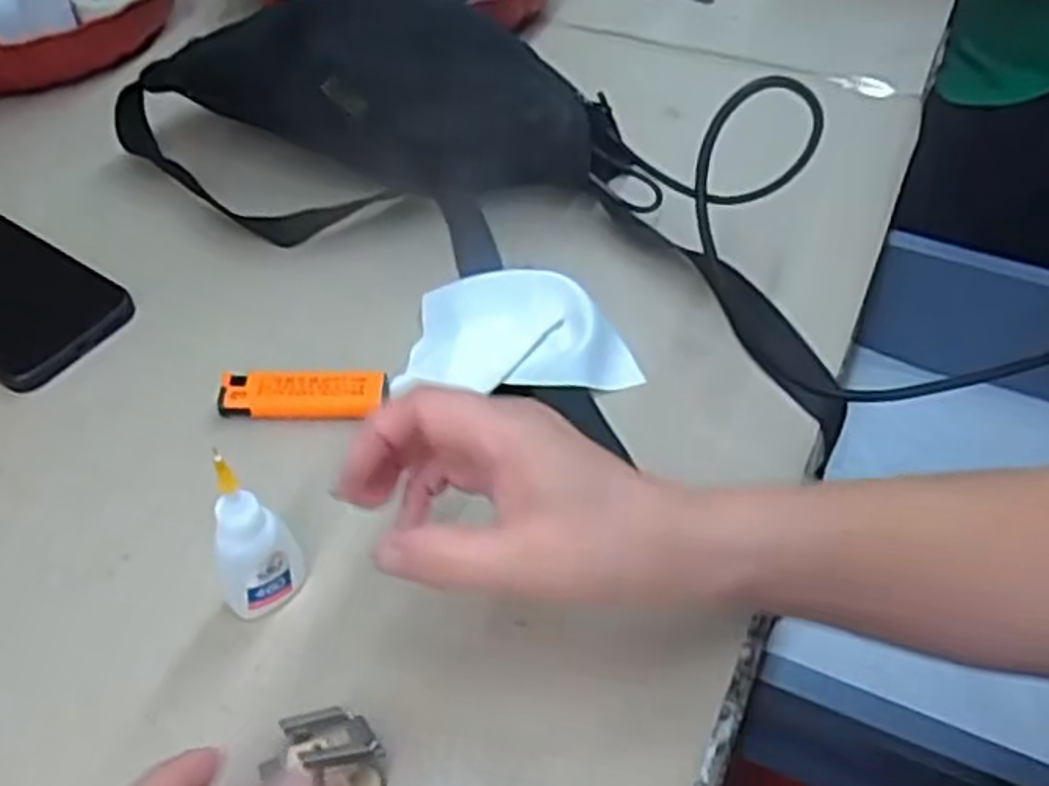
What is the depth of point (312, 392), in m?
0.452
